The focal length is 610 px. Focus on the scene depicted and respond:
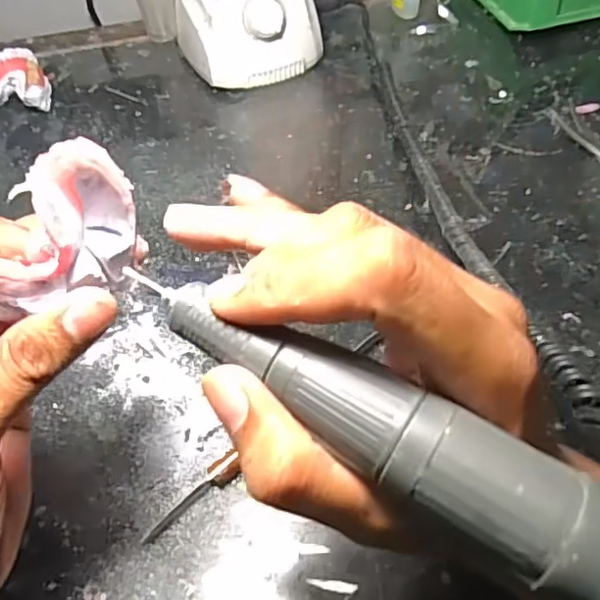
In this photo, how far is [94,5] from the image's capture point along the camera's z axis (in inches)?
22.70

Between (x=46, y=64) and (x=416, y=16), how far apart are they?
0.340 m

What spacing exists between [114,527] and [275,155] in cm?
28.0

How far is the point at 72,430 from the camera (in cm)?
31.9

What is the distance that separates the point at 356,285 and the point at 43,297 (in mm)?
104

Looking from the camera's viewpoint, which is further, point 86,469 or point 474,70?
point 474,70

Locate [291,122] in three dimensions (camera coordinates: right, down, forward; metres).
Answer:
(-0.007, -0.141, 0.479)

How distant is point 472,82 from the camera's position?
498mm

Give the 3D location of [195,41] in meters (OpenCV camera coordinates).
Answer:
(-0.086, -0.212, 0.494)

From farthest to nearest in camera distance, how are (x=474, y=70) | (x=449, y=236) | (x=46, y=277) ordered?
(x=474, y=70)
(x=449, y=236)
(x=46, y=277)

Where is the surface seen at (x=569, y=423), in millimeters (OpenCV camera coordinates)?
(137, 63, 317)

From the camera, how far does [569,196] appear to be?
1.359ft

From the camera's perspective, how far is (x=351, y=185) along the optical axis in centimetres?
43.1

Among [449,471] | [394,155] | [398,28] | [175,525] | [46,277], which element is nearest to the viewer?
[449,471]

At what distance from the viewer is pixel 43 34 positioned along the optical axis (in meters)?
0.578

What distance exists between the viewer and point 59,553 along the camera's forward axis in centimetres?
28.2

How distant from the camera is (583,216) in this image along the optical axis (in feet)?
1.316

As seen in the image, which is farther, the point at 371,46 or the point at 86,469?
the point at 371,46

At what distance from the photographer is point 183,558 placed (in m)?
0.278

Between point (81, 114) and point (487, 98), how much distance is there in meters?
0.328

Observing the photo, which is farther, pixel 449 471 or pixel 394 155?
pixel 394 155

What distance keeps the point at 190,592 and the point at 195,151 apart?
0.311 m

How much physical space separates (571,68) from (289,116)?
0.233 metres
